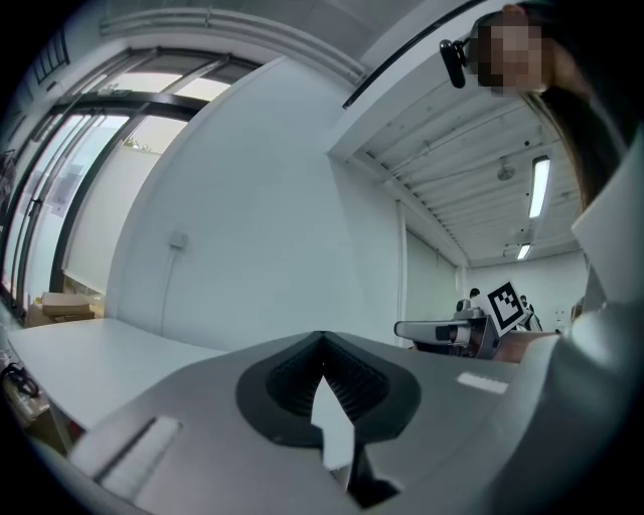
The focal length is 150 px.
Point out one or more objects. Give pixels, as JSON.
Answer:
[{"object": "table", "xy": [81, 352]}]

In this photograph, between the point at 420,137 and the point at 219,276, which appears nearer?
the point at 219,276

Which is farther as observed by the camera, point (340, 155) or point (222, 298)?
point (340, 155)

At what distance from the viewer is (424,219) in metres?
2.107

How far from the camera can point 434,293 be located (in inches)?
94.08

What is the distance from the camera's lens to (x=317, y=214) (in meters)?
1.152

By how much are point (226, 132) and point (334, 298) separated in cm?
153.7

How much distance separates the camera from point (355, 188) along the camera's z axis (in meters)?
1.456

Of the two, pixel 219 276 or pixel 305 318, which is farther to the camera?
pixel 305 318

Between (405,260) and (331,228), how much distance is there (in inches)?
41.15

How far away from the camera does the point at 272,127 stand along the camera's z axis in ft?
3.529

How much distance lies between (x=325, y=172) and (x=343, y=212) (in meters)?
0.412

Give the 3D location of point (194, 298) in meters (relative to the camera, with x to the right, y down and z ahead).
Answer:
(-0.671, 0.228, 0.657)

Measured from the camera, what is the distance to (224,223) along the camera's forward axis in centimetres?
80.4

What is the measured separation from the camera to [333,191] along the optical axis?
4.222 feet

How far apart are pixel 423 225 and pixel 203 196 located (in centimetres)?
285.0

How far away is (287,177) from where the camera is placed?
1.070 meters

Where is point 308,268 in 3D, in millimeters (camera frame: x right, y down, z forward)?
(-85, 86, 1036)
